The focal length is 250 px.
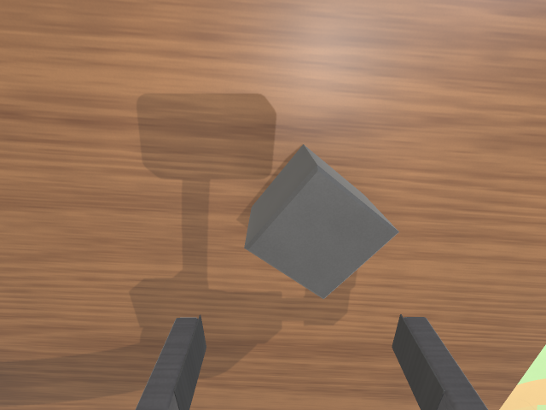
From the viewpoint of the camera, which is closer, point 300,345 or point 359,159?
point 359,159

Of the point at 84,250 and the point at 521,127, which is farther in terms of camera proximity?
the point at 84,250

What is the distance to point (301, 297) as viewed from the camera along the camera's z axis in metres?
0.182

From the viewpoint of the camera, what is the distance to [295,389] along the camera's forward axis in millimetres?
224

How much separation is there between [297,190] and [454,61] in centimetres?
10.5

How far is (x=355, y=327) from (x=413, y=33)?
0.191 m

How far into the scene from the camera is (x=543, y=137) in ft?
0.451

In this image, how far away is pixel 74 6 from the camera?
0.371ft

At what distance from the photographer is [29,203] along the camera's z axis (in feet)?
0.496

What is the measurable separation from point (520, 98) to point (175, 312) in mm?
249

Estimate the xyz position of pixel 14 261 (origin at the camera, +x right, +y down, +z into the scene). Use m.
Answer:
(-0.174, 0.038, 0.168)

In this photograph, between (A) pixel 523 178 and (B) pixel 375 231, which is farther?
(A) pixel 523 178

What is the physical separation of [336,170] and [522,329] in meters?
0.204

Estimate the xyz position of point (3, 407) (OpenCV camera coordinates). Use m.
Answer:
(-0.250, 0.188, 0.232)

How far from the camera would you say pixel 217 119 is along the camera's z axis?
0.133m

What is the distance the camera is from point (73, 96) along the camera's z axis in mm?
128

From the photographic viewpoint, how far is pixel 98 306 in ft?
0.603

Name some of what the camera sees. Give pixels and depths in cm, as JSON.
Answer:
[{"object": "block", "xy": [315, 225], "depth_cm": 10.4}]
